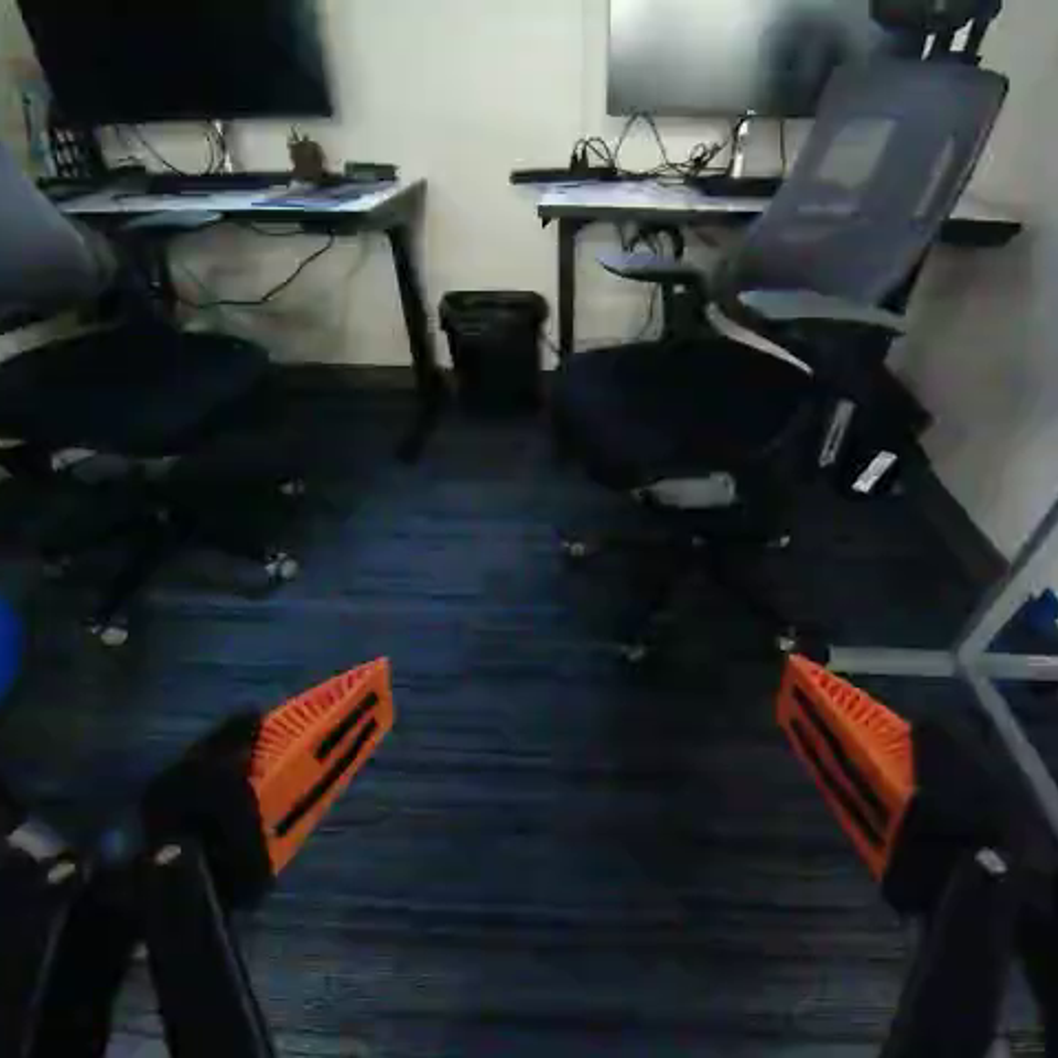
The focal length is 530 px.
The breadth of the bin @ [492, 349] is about 33.9 centimetres.
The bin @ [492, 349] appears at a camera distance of 195.2 centimetres.
